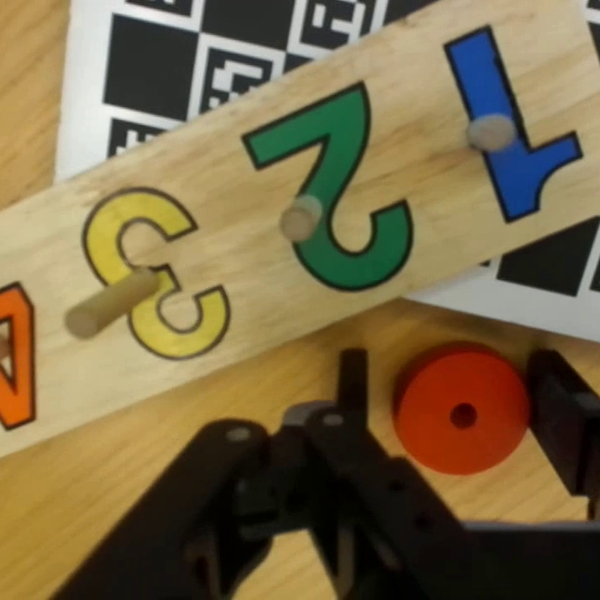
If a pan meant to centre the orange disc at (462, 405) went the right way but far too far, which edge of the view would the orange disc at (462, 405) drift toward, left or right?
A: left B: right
A
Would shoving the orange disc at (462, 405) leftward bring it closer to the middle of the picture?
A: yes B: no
A
